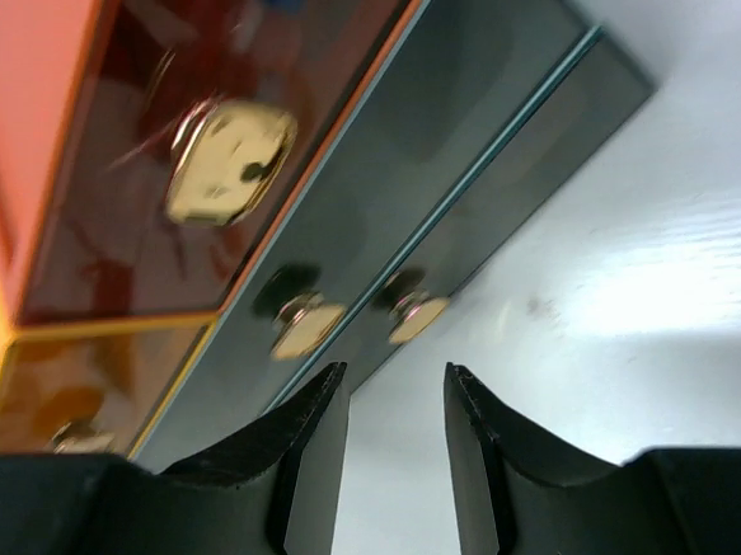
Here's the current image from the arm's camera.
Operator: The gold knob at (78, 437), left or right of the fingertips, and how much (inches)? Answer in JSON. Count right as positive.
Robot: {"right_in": -5.4}
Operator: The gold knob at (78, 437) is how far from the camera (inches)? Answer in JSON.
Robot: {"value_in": 8.4}
